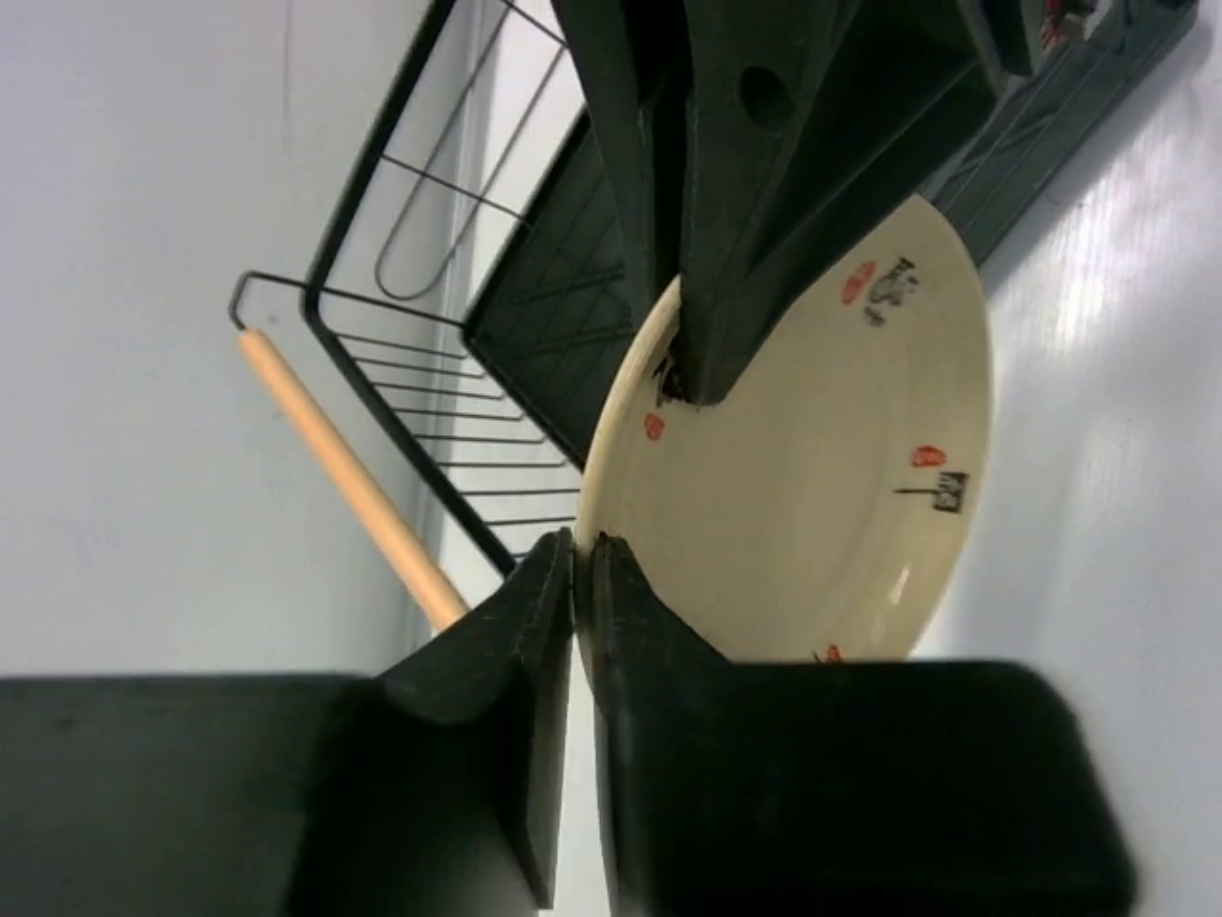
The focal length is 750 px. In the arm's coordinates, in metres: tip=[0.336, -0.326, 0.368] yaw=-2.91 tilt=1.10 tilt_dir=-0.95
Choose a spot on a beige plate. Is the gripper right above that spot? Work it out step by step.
Beige plate: pixel (795, 514)
Where the gripper would land: (703, 546)
Error right in the picture ≈ 0.006 m
Error up in the picture ≈ 0.008 m
Picture right, in the arm's axes = (cos(yaw), sin(yaw)) = (cos(-2.91), sin(-2.91)) = (-0.973, -0.230)
Picture up, in the arm's axes = (-sin(yaw), cos(yaw)) = (0.230, -0.973)
Move = error right * picture right + error up * picture up = 0.006 * (-0.973, -0.230) + 0.008 * (0.230, -0.973) = (-0.004, -0.009) m
New position = tip + move = (0.336, -0.326) + (-0.004, -0.009) = (0.332, -0.335) m
Length of the move = sqrt((-0.004)^2 + (-0.009)^2) = 0.010 m
Lined up (within 0.02 m)? 0.010 < 0.02, so yes
